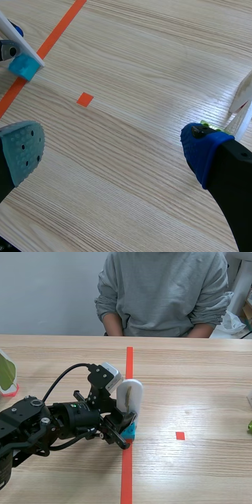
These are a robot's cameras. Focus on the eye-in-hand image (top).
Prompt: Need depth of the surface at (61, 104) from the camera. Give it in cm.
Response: The surface at (61, 104) sits about 31.8 cm away.

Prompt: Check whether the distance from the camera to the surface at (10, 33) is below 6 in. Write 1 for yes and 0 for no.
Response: 0

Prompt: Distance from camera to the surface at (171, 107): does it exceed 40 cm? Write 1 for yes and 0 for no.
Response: 0

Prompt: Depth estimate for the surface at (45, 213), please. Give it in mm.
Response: Estimated at 269 mm.

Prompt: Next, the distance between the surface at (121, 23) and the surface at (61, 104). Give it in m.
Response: Somewhere around 0.174 m.

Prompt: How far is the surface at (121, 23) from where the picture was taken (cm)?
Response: It's about 35.5 cm away.

